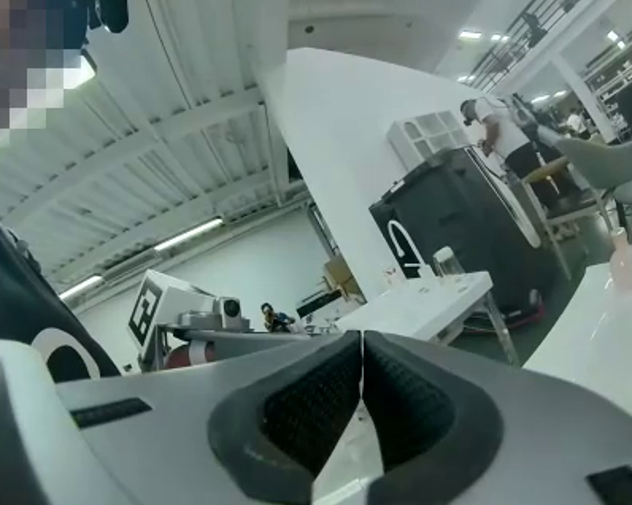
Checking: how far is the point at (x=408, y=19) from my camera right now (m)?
4.066 m
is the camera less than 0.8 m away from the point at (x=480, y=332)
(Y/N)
N
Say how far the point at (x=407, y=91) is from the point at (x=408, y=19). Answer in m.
3.995 m
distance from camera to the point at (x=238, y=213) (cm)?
409.9 cm
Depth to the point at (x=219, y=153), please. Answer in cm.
274.5 cm
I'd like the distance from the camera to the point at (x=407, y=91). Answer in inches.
107.7 in
